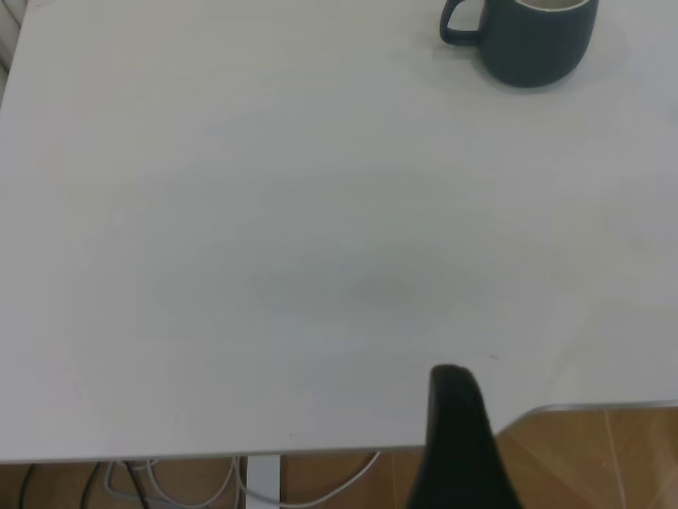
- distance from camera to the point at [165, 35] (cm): 60.0
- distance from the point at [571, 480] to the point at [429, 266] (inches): 34.0
